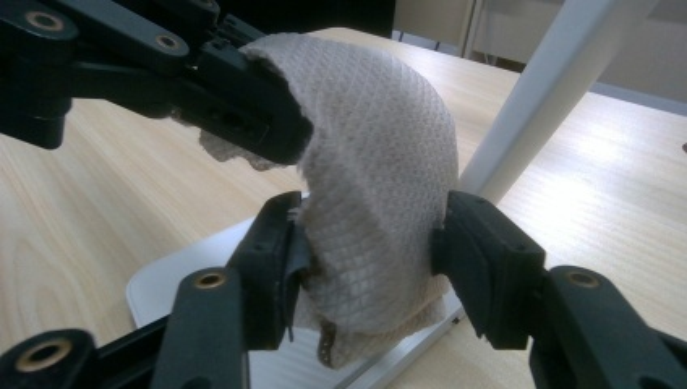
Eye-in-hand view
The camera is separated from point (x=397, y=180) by 9 centimetres.
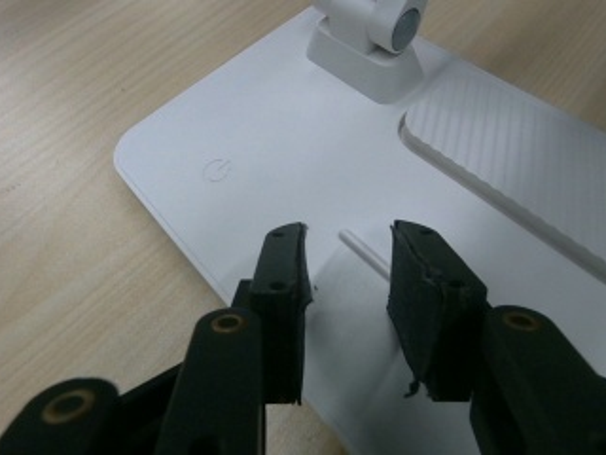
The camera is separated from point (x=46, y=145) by 18 centimetres.
